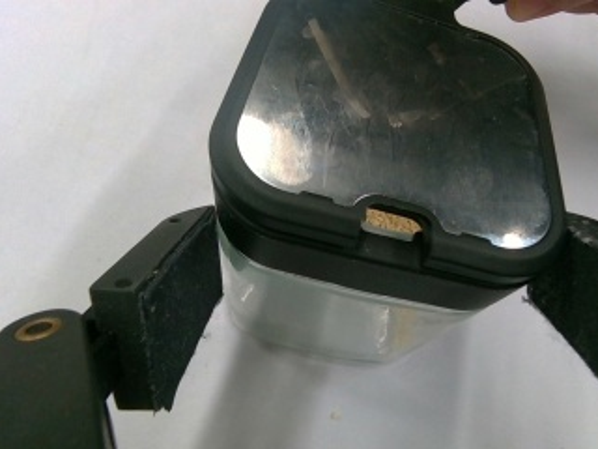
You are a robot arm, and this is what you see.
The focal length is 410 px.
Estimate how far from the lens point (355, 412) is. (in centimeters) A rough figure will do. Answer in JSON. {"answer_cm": 14}
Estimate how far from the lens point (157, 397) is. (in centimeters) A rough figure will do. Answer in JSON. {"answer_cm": 7}
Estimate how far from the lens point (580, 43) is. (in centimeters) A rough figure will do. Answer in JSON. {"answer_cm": 26}
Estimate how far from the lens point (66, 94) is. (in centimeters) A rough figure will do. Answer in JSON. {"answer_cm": 19}
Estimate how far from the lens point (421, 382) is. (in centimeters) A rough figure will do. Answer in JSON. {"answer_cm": 14}
